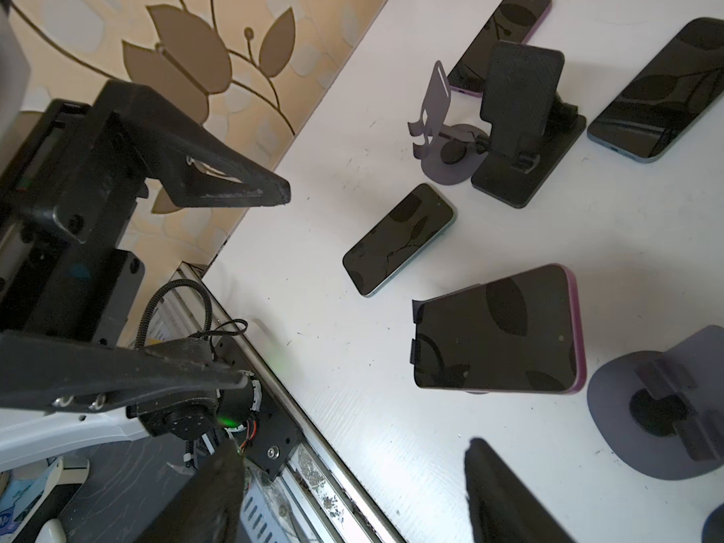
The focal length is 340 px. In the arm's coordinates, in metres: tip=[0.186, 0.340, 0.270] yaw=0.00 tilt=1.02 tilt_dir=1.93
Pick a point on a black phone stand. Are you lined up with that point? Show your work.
Black phone stand: pixel (538, 125)
Spot straight below the gripper: (497, 452)
Gap right in the picture ≈ 0.089 m
Gap up in the picture ≈ 0.250 m
Picture right, in the arm's axes = (cos(yaw), sin(yaw)) = (cos(0.00), sin(0.00)) = (1.000, 0.000)
Picture up, in the arm's axes = (-sin(yaw), cos(yaw)) = (0.000, 1.000)
Move = gap right × picture right + gap up × picture up = 0.089 × (1.000, 0.000) + 0.250 × (0.000, 1.000) = (0.089, 0.250) m
Target = tip + move = (0.186, 0.340) + (0.089, 0.250) = (0.275, 0.590) m
Distance to move = √(0.089² + 0.250²) = 0.265 m
Lined up (within 0.02 m)? 0.265 ≥ 0.02, so no
